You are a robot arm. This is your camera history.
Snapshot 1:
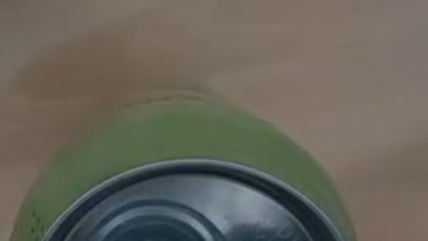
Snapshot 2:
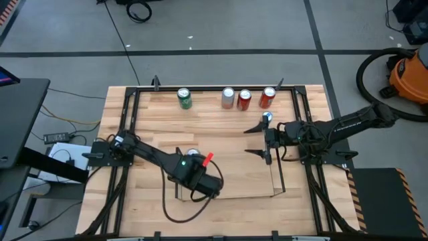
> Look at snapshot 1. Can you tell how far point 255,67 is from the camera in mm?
247 mm
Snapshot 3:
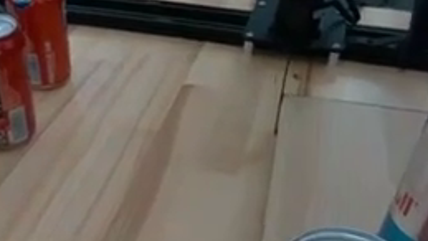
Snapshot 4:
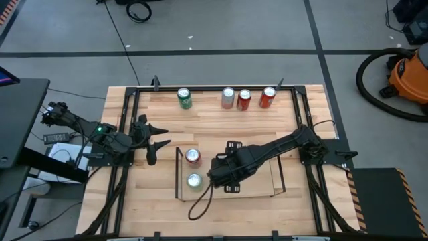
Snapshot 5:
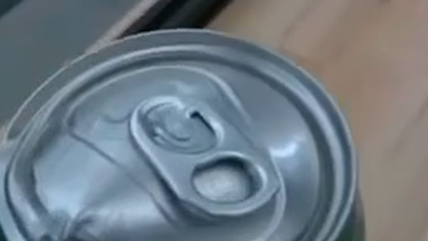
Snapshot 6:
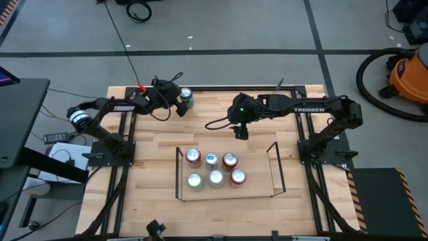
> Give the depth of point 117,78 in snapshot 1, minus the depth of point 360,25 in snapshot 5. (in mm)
-52 mm
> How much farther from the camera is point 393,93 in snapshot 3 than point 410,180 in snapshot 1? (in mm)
373 mm
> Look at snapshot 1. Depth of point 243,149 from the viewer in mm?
91 mm
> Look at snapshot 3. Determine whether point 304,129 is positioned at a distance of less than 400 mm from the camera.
no
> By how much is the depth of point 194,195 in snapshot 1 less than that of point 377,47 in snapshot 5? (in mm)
190 mm
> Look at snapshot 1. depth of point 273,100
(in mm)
252 mm
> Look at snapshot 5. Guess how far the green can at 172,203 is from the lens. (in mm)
73 mm
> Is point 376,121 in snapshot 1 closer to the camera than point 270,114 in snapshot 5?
no
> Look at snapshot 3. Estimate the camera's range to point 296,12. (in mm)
718 mm
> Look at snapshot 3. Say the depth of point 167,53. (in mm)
723 mm
